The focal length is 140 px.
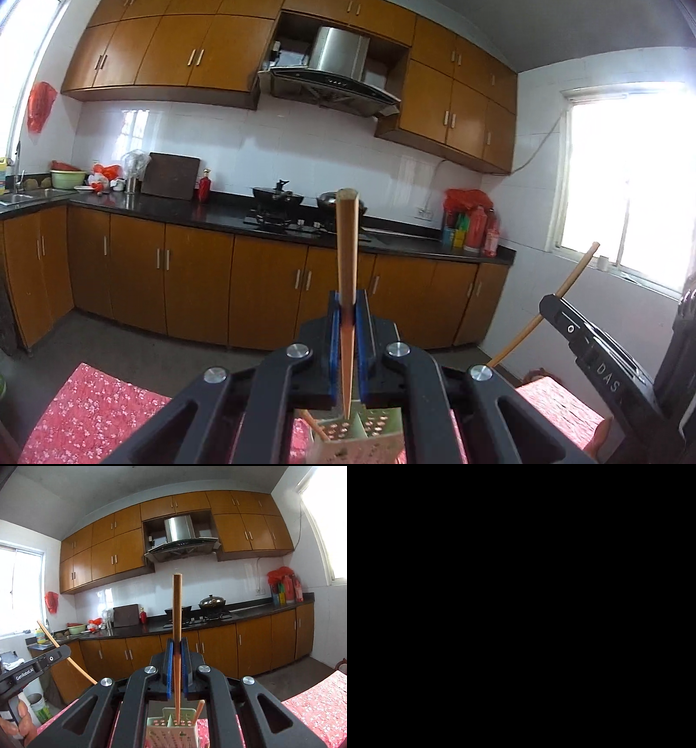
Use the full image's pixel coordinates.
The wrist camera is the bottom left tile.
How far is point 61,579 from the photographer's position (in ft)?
5.97

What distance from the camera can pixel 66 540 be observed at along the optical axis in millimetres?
1778

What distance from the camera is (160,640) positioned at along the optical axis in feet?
4.60

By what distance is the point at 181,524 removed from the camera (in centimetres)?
157.0

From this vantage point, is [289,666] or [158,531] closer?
[289,666]

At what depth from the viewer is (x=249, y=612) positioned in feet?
4.68

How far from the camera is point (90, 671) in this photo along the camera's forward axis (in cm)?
157.4

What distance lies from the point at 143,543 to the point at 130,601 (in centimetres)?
87.5

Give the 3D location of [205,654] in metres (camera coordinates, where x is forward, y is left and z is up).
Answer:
(1.348, -0.314, -0.479)

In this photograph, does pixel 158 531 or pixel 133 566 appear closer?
pixel 133 566

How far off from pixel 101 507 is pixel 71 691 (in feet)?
9.11

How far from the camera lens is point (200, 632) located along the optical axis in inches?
52.98

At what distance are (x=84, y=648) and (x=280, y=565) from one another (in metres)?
3.08

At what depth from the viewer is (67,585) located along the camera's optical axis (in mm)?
1798

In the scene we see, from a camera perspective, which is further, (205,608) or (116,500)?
(116,500)

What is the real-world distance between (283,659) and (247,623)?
2.436 feet

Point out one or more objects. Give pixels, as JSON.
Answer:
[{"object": "perforated holder", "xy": [173, 736]}, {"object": "red floral tablecloth", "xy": [322, 704]}]

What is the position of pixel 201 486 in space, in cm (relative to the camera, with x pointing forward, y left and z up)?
(150.3, -39.3, 177.9)
